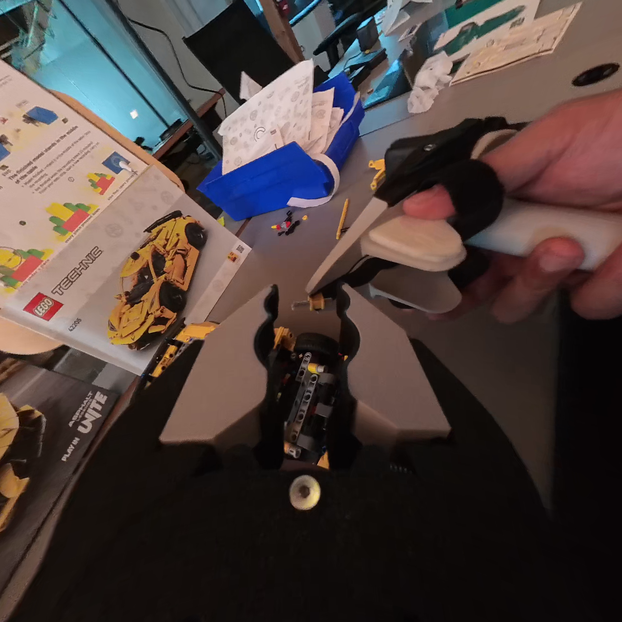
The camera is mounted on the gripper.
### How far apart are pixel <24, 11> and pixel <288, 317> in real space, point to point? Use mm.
About 5578 millimetres apart.

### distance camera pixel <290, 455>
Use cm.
Roughly 19.0 centimetres from the viewpoint.

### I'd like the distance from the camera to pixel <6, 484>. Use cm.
It's about 32.1 centimetres away.

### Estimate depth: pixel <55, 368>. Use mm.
The camera is 401 millimetres from pixel <55, 368>.

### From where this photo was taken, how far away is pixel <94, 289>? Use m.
Estimated at 0.335 metres.

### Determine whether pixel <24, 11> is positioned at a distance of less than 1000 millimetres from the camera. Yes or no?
No.

